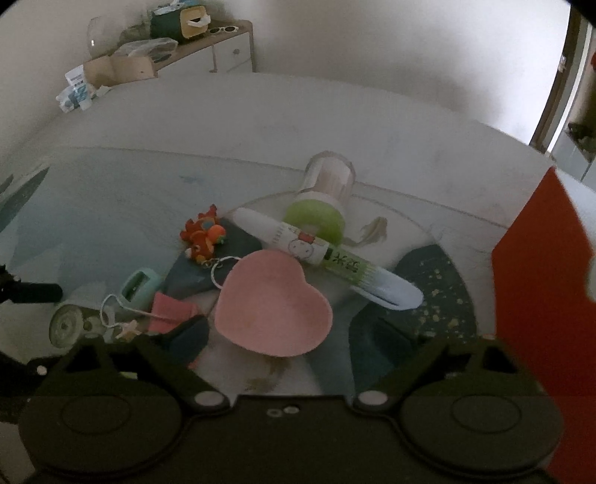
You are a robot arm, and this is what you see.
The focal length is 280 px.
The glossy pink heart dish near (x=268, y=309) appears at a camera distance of 16.6 centimeters.
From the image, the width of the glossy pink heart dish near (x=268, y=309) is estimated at 7.2 centimeters.
